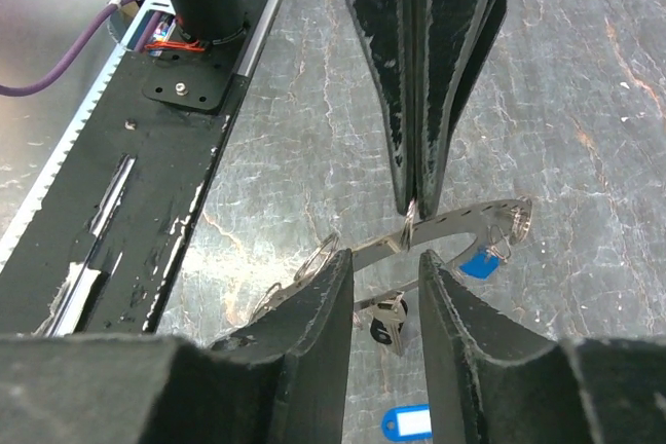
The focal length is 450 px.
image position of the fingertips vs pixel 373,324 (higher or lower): Higher.
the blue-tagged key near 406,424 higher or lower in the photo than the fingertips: Lower.
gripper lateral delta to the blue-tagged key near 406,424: 1.3 cm right.
